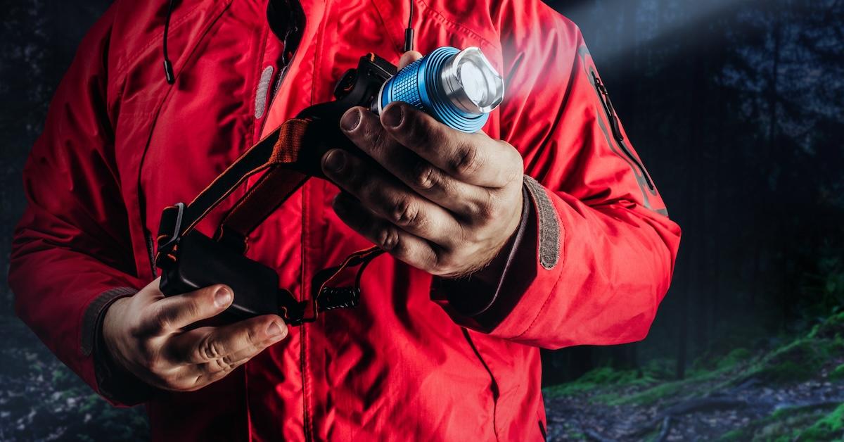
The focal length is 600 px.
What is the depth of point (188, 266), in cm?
47.2
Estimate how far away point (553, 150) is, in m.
0.659
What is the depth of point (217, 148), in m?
0.627
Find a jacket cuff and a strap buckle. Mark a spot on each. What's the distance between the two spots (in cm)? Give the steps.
Jacket cuff: at (512, 270), depth ≈ 48.2 cm
Strap buckle: at (173, 236), depth ≈ 46.7 cm
Difference in the image plane ≈ 26.9 cm
Depth difference = 48.2 - 46.7 = 1.5 cm
Straight-line distance = sqrt(difference in the image plane^2 + depth difference^2) = sqrt(26.9^2 + 1.5^2) = 26.9 cm
